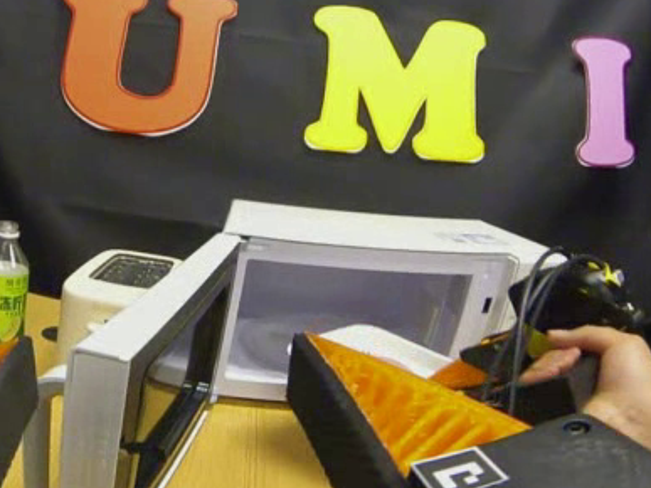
Measure the spot at [389, 83] to the spot at [283, 29], straight line. Answer in centimetres. A rough figure will do.
approximately 22 centimetres

Need depth of the spot at [116, 429] from the camera. Answer in centimetres. A rough figure will do.
approximately 23 centimetres

Which is the more distant of the spot at [338, 103] and the spot at [291, 234]?
the spot at [338, 103]

Checking: how far is the spot at [42, 21] from my camera right now? Answer in centimetres. A rough figure will do.
approximately 76 centimetres

Calculate the distance from the spot at [338, 103] to the spot at [291, 234]. Answer in centimetres. A rough figure will do.
approximately 43 centimetres

Work out how far the spot at [261, 180] is from the camera's viewpoint. Answer in centimetres. A rough figure will do.
approximately 90 centimetres

Please report the distance between the lens and the spot at [283, 29]. Answer in centimetres. A rough figure will do.
approximately 87 centimetres

